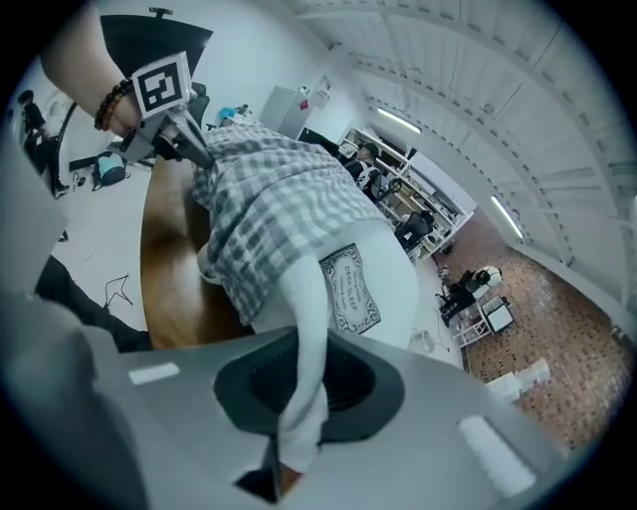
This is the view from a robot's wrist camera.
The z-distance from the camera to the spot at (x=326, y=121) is 97 inches.
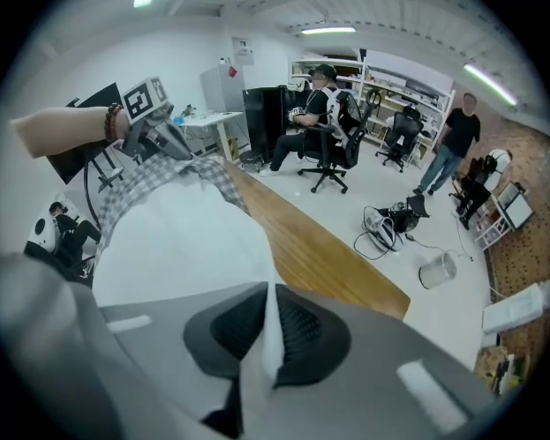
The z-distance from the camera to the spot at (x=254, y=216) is 15 inches.
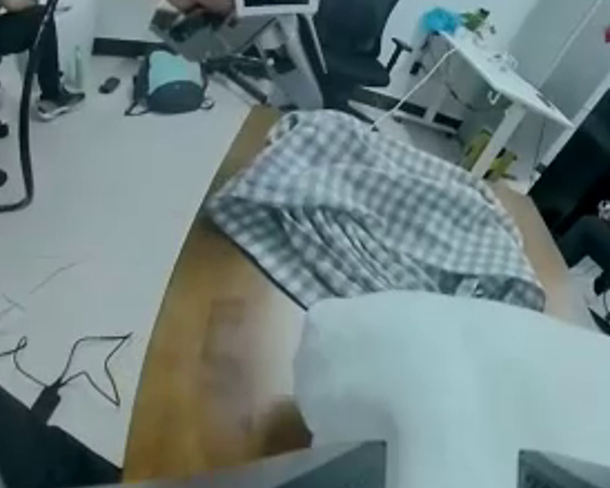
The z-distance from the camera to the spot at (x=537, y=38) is 63 inches.
